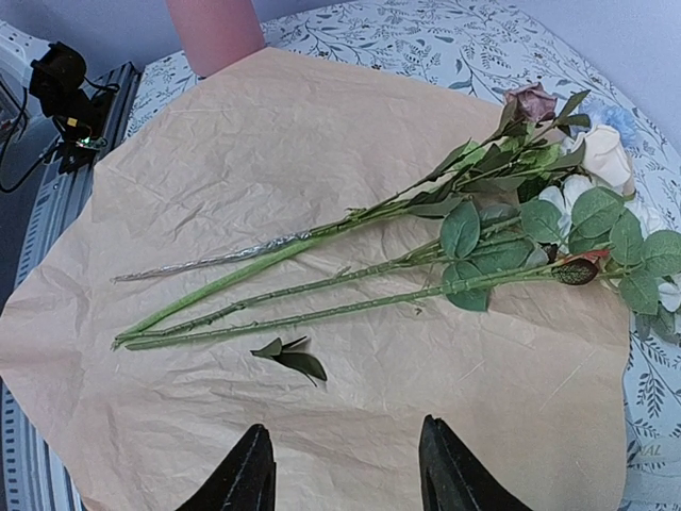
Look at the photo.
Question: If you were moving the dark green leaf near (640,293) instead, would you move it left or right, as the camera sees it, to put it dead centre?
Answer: Left.

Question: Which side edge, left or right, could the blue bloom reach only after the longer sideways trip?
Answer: Left.

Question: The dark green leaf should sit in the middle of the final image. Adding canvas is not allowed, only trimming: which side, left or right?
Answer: Left.

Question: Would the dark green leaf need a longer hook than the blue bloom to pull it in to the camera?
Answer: No.

